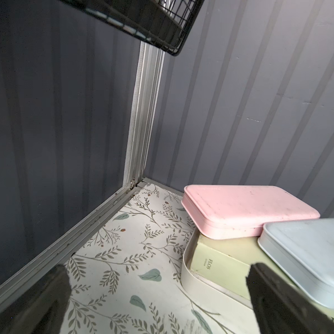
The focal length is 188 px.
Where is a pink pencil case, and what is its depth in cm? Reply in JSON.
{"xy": [246, 211], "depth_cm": 24.3}
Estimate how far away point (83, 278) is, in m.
0.24
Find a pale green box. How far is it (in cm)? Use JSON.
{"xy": [214, 260], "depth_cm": 21.6}
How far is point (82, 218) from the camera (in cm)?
35.7
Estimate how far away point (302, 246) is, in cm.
19.7
